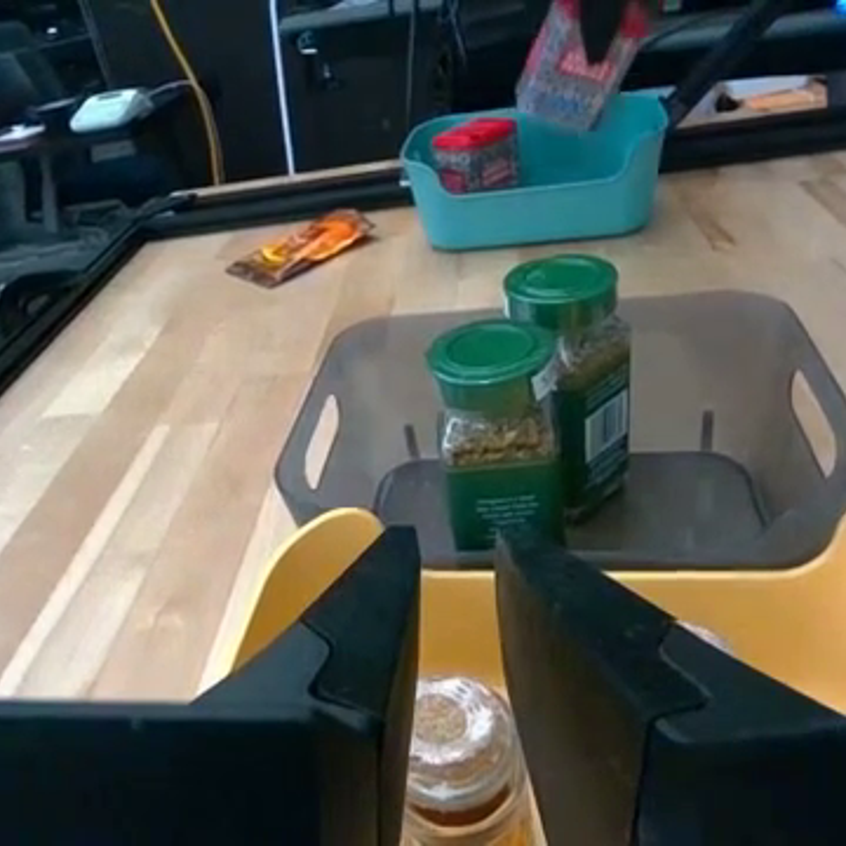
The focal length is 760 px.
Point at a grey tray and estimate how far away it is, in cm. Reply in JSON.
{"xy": [746, 482], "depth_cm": 34.7}
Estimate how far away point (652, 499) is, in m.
0.351
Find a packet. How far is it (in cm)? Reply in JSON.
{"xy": [280, 259], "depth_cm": 68.3}
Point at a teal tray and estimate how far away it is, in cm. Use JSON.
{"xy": [583, 196], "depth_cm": 58.6}
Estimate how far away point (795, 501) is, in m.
0.303
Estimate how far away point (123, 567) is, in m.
0.377
